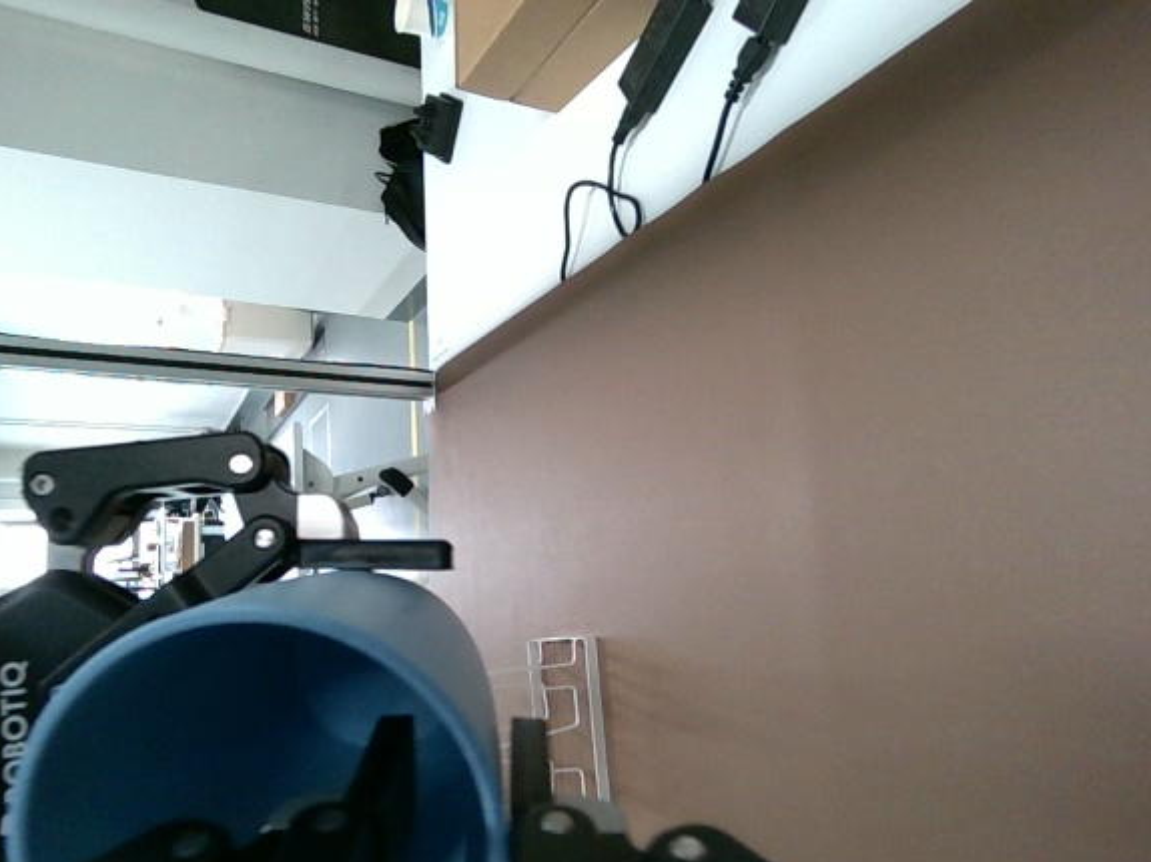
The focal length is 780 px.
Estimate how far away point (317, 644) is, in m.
0.200
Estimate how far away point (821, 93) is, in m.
0.590
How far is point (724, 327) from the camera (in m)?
0.675
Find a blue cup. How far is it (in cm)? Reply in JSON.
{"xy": [239, 706], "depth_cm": 17.8}
